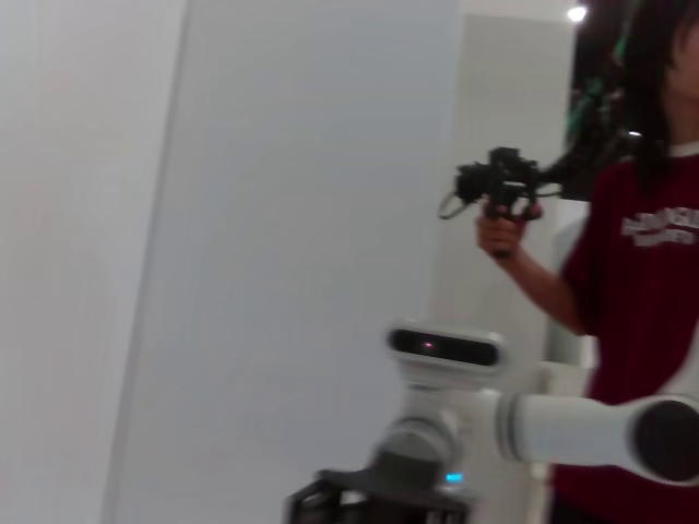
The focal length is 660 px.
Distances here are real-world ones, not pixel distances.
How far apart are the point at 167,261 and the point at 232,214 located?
0.10m

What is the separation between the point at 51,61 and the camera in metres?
0.63

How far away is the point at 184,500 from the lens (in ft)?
2.84

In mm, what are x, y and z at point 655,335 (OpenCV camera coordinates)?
(478, 108, 1024)

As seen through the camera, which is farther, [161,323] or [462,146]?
[462,146]

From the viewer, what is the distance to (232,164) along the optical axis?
0.90 m

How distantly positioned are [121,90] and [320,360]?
41.1 centimetres

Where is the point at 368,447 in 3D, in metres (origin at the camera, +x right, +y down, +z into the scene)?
(0.034, 0.237, 0.867)

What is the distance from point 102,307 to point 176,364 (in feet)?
0.44

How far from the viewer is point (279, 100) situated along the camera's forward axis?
0.91 metres

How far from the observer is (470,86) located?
2024 millimetres

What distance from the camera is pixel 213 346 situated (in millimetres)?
877

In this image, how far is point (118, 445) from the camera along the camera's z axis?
2.853 ft

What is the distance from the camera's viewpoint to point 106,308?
0.80m

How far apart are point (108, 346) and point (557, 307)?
2.475ft

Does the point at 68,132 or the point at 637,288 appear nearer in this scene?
the point at 68,132

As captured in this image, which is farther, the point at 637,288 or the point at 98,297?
the point at 637,288

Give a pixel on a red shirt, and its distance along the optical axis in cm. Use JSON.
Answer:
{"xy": [639, 262], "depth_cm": 106.6}
